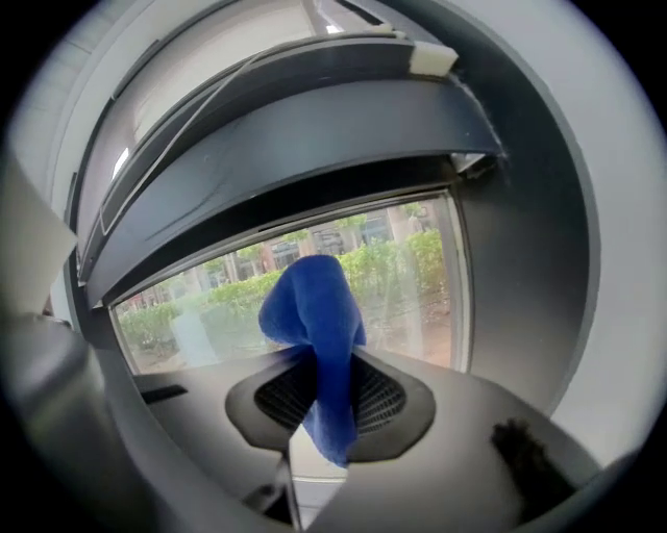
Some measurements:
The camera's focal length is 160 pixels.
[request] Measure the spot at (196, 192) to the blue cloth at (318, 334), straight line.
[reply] 0.118 m
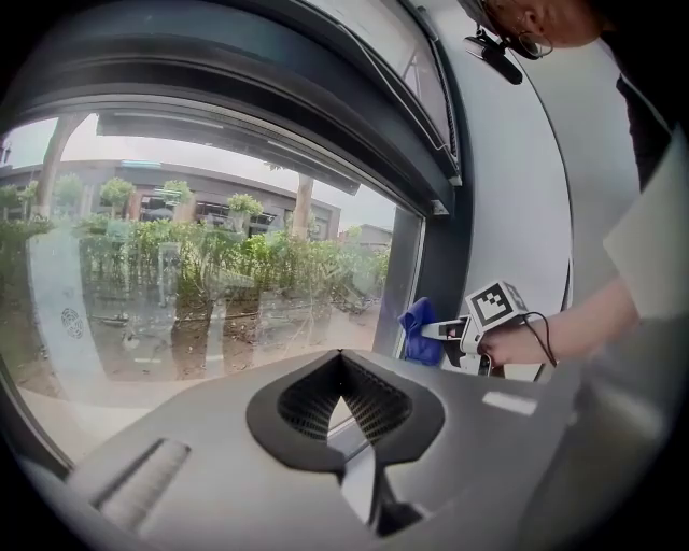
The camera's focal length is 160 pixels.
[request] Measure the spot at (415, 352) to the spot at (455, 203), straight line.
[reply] 0.369 m
